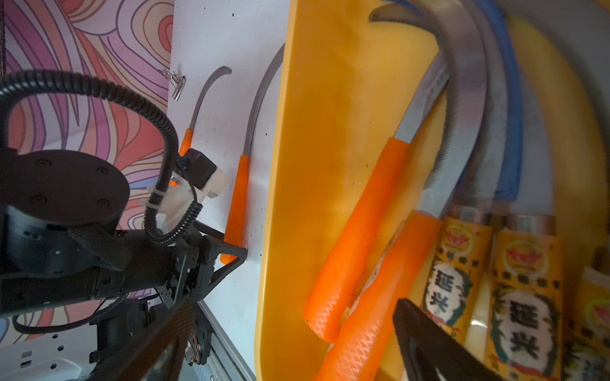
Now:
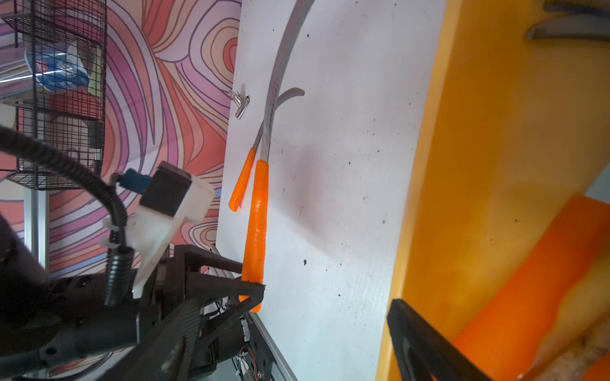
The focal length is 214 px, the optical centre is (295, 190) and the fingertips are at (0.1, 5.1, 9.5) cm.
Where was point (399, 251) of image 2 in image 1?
[269, 186]
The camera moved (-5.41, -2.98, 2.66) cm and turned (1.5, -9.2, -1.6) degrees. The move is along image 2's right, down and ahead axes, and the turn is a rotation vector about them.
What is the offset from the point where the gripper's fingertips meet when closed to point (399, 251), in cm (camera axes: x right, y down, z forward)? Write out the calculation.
Same point in image 1: (269, 186)
Lens distortion: small
With the camera's turn undone = (269, 186) rotated by (-1.5, 9.2, 1.6) degrees = (304, 191)
Shift in x = 304 − 399 = -95 px
Pixels from centre = 304 − 295 = 9 px
Depth = (focal length × move right − pixels from centre × move ahead) / shift = (214 × (-5.41) − 9 × 2.66) / (-95) = (-1157.74 − 23.94) / (-95) = -1181.68 / (-95) = 12.4 cm
Right of the camera ≈ 6.0 cm
Down from the camera ≈ 3.3 cm
From the fingertips = (right, down, depth) − fingertips = (6.0, 3.3, 12.4) − (0.1, 5.1, 9.5) = (5.9, -1.8, 2.9) cm
Between the fingers? no
